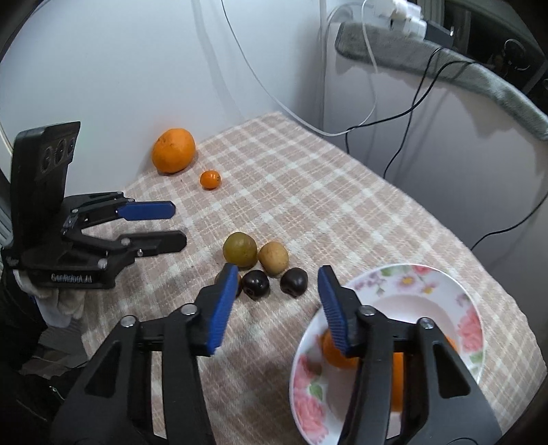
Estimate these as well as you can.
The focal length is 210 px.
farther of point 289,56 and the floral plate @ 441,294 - point 289,56
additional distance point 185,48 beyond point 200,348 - 158 mm
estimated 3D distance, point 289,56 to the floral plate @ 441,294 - 451 mm
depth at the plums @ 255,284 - 171 mm
